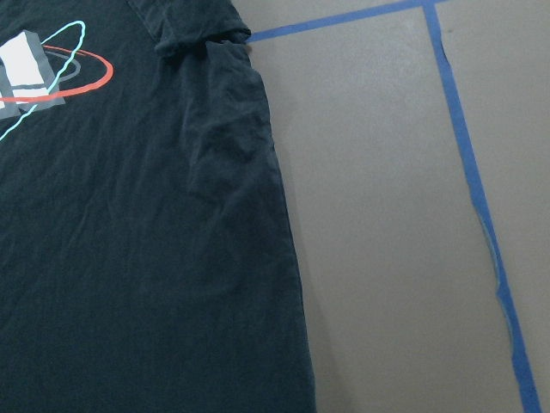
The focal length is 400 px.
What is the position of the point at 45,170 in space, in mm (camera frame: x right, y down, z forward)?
(-216, -32, 371)

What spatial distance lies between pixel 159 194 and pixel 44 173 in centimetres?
12.4

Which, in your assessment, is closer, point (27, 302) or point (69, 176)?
point (27, 302)

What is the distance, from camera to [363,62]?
34.2 centimetres

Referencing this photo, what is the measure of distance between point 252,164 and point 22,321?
0.229 metres

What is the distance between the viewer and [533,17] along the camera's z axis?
0.323 metres

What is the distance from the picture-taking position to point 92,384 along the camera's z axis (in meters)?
0.297

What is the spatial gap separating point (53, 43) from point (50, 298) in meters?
0.274

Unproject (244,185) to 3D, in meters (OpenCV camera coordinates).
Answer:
(-0.025, -0.016, 0.318)

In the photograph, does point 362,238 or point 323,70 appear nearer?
point 362,238

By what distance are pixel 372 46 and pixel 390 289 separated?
209 millimetres

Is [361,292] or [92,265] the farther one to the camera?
[92,265]

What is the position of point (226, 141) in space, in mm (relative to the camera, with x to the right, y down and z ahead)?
(-41, -52, 328)

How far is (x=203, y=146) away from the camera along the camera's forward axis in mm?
332

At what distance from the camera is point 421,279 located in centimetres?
27.6

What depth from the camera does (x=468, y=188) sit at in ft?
0.949

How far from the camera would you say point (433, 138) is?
12.09 inches

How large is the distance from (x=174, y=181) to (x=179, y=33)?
140mm

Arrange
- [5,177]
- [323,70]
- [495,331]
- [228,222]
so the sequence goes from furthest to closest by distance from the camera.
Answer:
[5,177]
[323,70]
[228,222]
[495,331]

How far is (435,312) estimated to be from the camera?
267 millimetres

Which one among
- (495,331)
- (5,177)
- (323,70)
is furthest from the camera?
(5,177)

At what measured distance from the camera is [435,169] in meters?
0.299

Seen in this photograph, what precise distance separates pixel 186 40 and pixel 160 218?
163 mm
